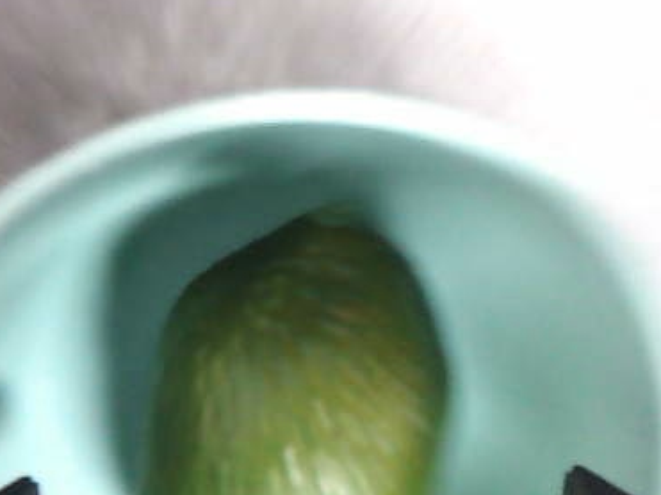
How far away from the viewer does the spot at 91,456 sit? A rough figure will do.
About 16 centimeters.

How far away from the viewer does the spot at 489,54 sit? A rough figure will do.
About 16 centimeters.

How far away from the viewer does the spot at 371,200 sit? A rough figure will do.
About 16 centimeters.

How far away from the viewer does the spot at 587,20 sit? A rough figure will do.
About 16 centimeters.

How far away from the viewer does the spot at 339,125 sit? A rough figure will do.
About 14 centimeters.

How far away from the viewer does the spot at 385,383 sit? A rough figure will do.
About 12 centimeters.

